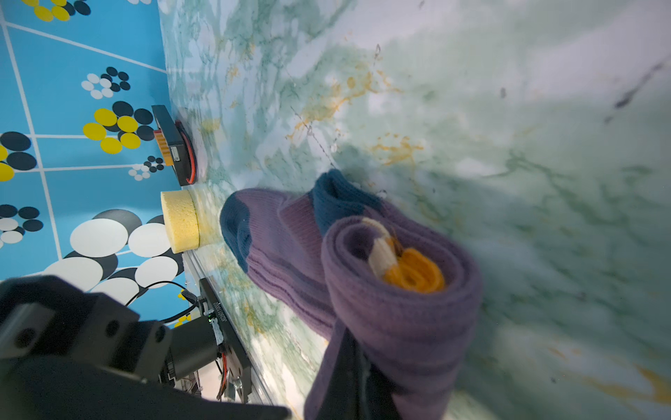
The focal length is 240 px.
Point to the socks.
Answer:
(290, 254)

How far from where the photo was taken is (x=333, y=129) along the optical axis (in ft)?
0.383

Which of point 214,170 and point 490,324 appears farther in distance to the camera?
point 214,170

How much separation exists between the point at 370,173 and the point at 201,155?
301 mm

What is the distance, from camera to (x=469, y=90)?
0.233 feet

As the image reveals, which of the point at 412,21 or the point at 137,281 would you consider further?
the point at 137,281

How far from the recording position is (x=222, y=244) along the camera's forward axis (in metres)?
0.300

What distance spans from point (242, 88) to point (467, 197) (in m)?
0.190

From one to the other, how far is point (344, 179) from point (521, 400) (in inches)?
3.79

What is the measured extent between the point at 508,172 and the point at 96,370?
13.9cm

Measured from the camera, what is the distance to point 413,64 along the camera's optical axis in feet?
0.270

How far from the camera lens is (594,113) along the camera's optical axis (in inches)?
2.10

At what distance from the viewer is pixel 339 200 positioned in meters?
0.102

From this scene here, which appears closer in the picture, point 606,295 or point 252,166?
point 606,295

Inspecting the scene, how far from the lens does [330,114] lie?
4.60 inches

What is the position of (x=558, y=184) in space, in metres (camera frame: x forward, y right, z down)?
(0.060, 0.052, -0.005)

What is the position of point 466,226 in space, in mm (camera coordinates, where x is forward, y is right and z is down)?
(78, 37, 7)

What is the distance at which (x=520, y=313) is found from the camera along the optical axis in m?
0.070
